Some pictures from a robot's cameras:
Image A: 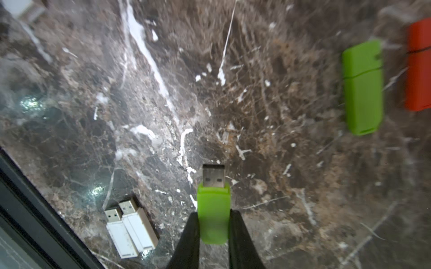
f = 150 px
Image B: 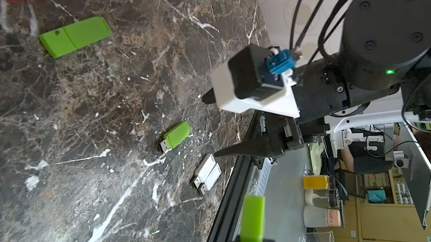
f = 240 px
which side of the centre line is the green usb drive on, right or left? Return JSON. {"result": "left"}
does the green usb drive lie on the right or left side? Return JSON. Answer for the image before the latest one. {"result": "right"}
